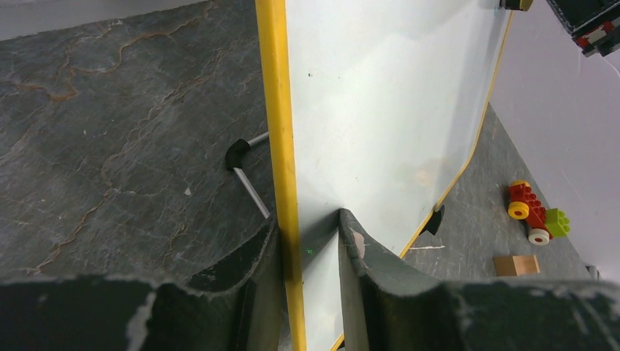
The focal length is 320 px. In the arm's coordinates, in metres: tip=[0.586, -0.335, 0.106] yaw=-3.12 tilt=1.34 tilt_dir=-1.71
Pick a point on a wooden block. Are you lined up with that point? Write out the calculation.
Wooden block: pixel (513, 266)
Going straight down, the gripper lands at: (310, 215)
Gap right in the picture ≈ 0.372 m
Gap up in the picture ≈ 0.010 m, ignoring height (the point only appears below the landing spot because of the viewpoint)
Picture right, in the arm's axes = (cos(yaw), sin(yaw)) = (cos(-3.12), sin(-3.12)) = (-1.000, -0.022)
Picture up, in the arm's axes = (-sin(yaw), cos(yaw)) = (0.022, -1.000)
Move = gap right × picture right + gap up × picture up = 0.372 × (-1.000, -0.022) + 0.010 × (0.022, -1.000) = (-0.372, -0.018) m
Target = tip + move = (0.586, -0.335) + (-0.372, -0.018) = (0.214, -0.353) m
Length of the move = √((-0.372)² + (-0.018)²) = 0.372 m
Lined up (within 0.02 m)? 0.372 ≥ 0.02, so no
